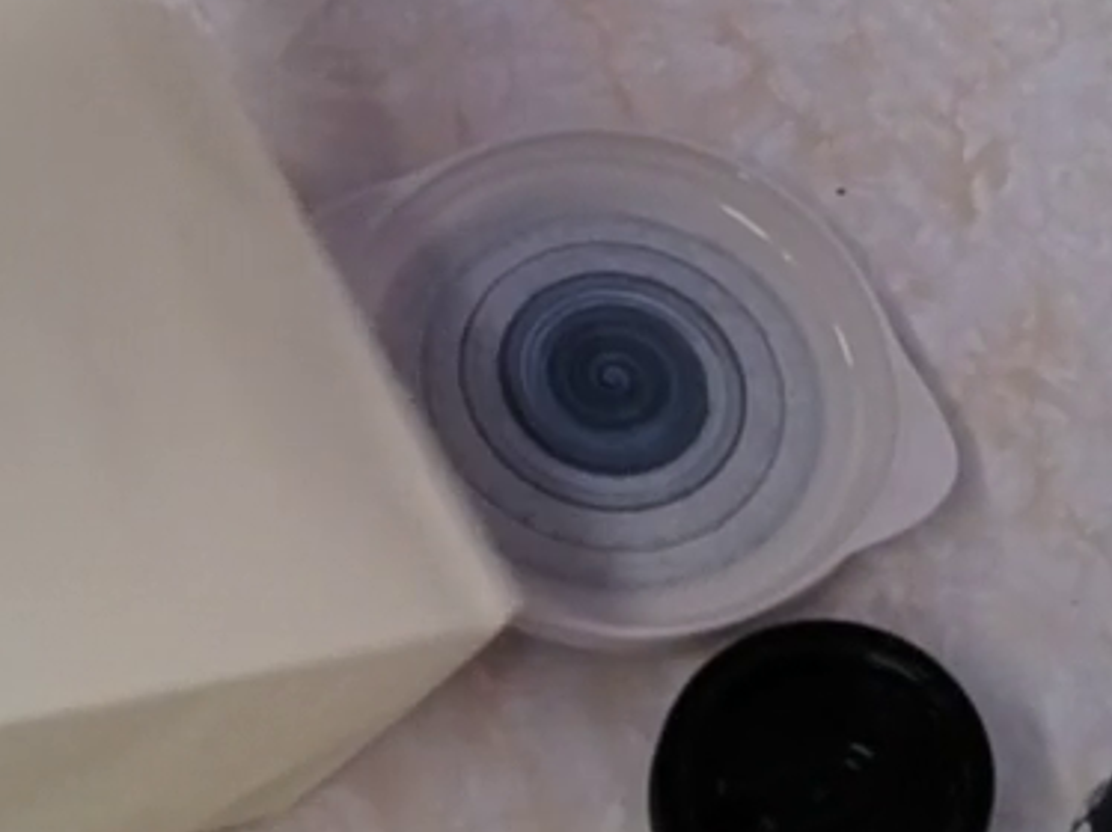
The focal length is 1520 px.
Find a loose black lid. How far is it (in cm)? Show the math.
Location: (825, 785)
Endpoints: (649, 790), (994, 790)
Apparent span = 994 - 649 = 345 px
True span ≈ 9.1 cm
Distance from the camera = focal length × true span / apparent span = 1520 × 9.1 / 345 = 40.1 cm
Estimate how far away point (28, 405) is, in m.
0.305
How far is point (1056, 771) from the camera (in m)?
0.444
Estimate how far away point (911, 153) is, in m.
0.572
